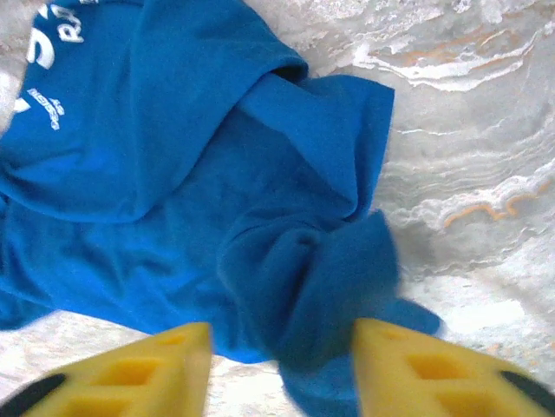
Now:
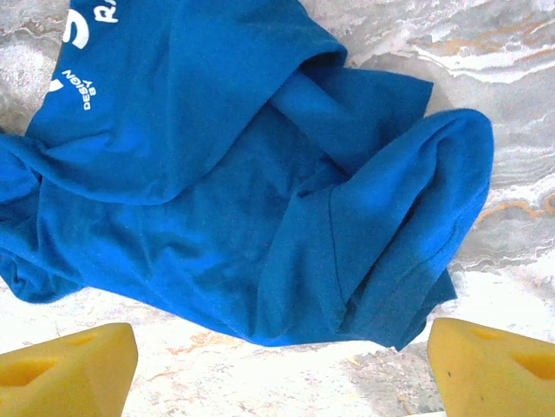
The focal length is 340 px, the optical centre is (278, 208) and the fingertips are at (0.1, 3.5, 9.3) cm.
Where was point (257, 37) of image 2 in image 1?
[216, 53]
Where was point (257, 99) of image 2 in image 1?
[218, 113]
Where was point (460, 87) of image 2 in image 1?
[420, 96]
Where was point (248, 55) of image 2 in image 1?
[208, 70]
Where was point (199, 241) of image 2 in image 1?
[172, 257]
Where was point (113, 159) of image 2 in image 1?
[82, 178]
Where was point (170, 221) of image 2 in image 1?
[142, 239]
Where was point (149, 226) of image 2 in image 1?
[121, 244]
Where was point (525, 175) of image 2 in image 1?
[486, 179]
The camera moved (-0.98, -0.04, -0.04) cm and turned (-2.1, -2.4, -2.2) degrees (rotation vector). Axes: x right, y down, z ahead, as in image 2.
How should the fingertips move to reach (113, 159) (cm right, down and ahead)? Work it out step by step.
Same point in image 1: (82, 178)
Lens distortion: small
Corrected for the turn = (82, 178) rotated by (2.1, 2.4, 2.2) degrees = (101, 159)
Shift in x = 101 − 113 = -12 px
Pixels from centre = 101 − 278 = -177 px
Depth = (focal length × move right − pixels from centre × move ahead) / shift = (340 × (-0.98) − (-177) × (-0.04)) / (-12) = (-333.2 − 7.08) / (-12) = -340.28 / (-12) = 28.4 cm
Right of the camera ≈ -13.9 cm
Down from the camera ≈ -4.2 cm
Offset = (right, down, depth) − fingertips = (-13.9, -4.2, 28.4) − (0.1, 3.5, 9.3) = (-14.0, -7.7, 19.1) cm
If I closed now, would that point be between the fingertips? no
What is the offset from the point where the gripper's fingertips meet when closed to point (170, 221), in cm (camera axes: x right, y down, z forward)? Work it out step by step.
Same point in image 1: (142, 239)
Lens distortion: small, but the parallax is too slight for a reliable depth
Estimated depth ≈ 25.8 cm
Right of the camera = (x − centre x) × depth / focal length = (170 − 278) × 25.8 / 340 = -8.2 cm
Down from the camera = (y − centre y) × depth / focal length = (221 − 208) × 25.8 / 340 = 1.0 cm
Offset = (right, down, depth) − fingertips = (-8.2, 1.0, 25.8) − (0.1, 3.5, 9.3) = (-8.3, -2.5, 16.5) cm
If I closed now, would that point be between the fingertips? no
